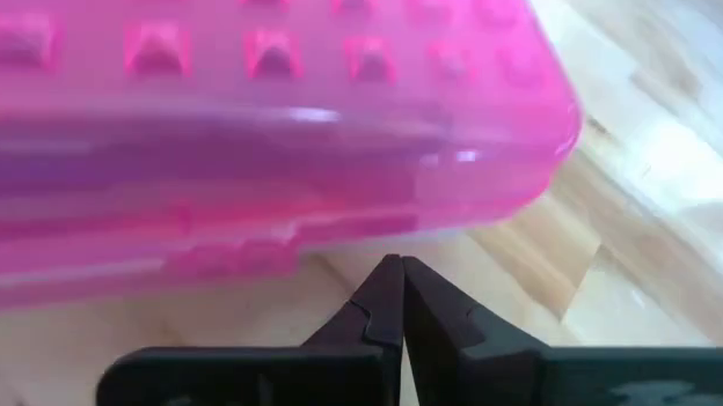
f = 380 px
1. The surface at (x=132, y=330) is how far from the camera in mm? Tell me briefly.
The surface at (x=132, y=330) is at a depth of 97 mm.
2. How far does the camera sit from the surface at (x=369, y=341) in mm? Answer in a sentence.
The image puts the surface at (x=369, y=341) at a depth of 58 mm.
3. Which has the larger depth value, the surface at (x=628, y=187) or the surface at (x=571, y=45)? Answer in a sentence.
Looking at the surface at (x=628, y=187) and the surface at (x=571, y=45), the one further back is the surface at (x=571, y=45).
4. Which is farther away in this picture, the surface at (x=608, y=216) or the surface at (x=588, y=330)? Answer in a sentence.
Given the surface at (x=608, y=216) and the surface at (x=588, y=330), the farther one from the lens is the surface at (x=608, y=216).
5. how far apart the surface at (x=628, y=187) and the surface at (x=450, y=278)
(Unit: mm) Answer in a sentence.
The real-world distance between the surface at (x=628, y=187) and the surface at (x=450, y=278) is approximately 107 mm.
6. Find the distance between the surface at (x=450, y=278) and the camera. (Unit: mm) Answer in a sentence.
The surface at (x=450, y=278) has a depth from the camera of 127 mm.
